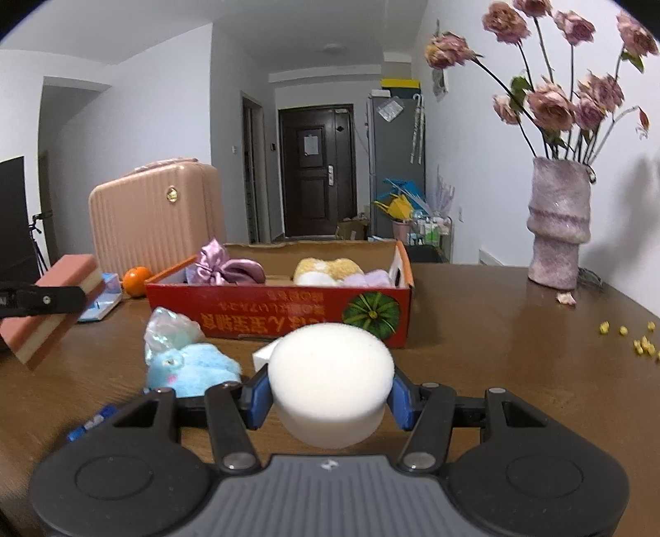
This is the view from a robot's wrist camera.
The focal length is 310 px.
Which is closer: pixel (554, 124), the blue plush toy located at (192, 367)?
blue plush toy located at (192, 367)
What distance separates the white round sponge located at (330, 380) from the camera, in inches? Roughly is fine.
4
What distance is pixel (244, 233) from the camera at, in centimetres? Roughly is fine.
343
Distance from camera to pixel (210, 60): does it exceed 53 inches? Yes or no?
yes
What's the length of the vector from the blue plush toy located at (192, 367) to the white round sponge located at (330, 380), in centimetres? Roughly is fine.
17
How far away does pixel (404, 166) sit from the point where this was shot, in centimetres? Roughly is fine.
278
